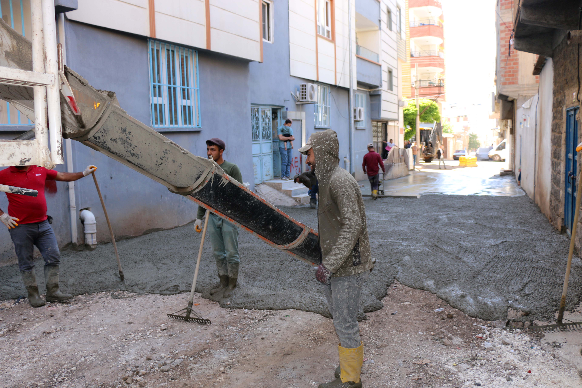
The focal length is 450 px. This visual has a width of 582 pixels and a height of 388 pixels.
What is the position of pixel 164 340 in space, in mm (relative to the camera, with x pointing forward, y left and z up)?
(4168, 1185, -1364)

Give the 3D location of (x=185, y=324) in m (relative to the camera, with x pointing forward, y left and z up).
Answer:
(4.53, 1.07, -1.32)

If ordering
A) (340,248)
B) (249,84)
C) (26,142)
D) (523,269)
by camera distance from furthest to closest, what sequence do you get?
(249,84), (523,269), (340,248), (26,142)

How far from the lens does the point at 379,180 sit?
15820 millimetres

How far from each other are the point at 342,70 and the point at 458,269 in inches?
518

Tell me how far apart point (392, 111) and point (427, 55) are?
2631 centimetres

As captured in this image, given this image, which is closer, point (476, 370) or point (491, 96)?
point (476, 370)

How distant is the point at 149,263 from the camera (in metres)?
6.67

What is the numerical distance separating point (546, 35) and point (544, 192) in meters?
3.55

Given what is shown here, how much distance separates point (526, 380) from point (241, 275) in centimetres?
354

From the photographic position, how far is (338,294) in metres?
3.14

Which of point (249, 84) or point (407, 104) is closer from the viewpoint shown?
point (249, 84)

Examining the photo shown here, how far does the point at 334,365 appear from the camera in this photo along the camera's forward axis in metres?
3.66

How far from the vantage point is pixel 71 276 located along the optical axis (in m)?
6.00

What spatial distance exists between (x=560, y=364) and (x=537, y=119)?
9.52 meters

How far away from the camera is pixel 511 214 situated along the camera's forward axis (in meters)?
10.3

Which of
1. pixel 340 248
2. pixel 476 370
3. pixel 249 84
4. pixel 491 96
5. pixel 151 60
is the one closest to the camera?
pixel 340 248

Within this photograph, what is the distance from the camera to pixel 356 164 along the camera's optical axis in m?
19.6

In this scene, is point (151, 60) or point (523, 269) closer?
point (523, 269)

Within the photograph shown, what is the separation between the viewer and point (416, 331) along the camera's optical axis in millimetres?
4289

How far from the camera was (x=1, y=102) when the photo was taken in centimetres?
653

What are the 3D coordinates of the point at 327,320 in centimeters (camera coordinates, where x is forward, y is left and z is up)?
(452, -37, -128)

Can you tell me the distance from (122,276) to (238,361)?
8.94ft
